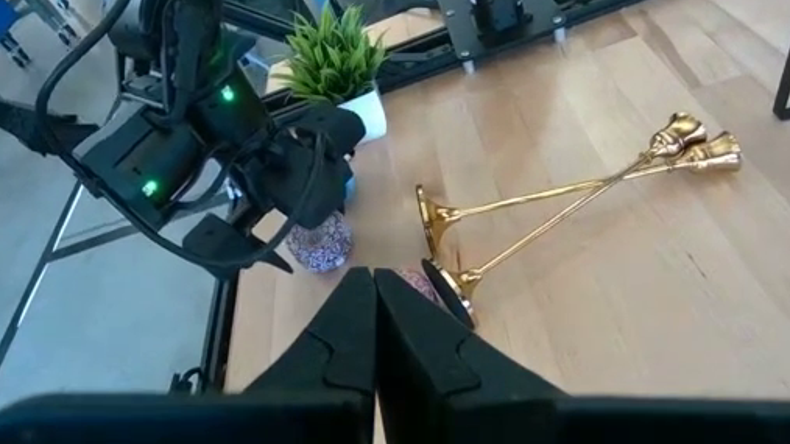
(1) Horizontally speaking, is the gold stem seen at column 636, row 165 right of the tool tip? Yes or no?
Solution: yes
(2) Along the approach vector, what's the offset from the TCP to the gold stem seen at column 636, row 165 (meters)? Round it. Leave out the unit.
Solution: 0.30
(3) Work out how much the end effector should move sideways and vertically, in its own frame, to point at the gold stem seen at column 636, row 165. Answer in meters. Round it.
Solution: right 0.24 / down 0.06
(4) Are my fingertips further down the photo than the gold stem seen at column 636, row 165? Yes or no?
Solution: yes
